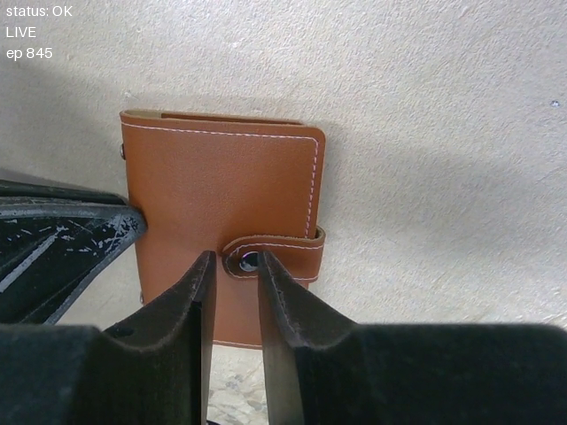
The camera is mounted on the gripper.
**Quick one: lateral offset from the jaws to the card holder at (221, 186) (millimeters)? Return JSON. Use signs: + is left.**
{"left_mm": 6}

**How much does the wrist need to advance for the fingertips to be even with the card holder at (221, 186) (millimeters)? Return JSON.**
{"result_mm": 20}

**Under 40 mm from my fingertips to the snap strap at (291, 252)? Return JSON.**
{"result": true}

